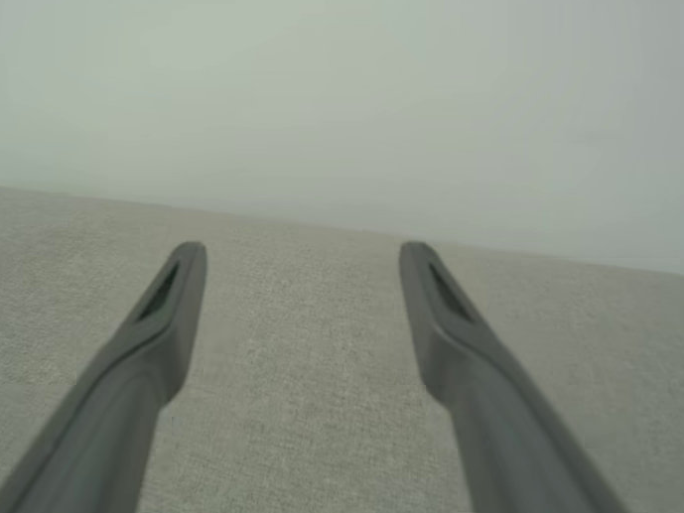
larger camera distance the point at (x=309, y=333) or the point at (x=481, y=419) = The point at (x=309, y=333).
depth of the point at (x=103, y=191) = 72.1cm.
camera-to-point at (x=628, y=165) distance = 58.0cm.
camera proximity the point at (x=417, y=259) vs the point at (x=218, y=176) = The point at (x=417, y=259).
